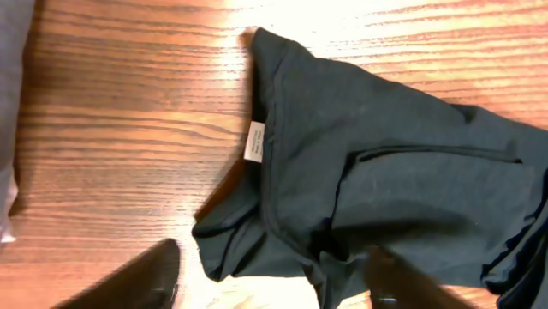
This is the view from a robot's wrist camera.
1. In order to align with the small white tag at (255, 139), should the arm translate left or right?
Left, as far as I can tell.
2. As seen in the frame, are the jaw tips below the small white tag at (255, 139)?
Yes.
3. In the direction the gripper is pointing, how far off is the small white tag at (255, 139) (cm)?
I'd say 10.7 centimetres.
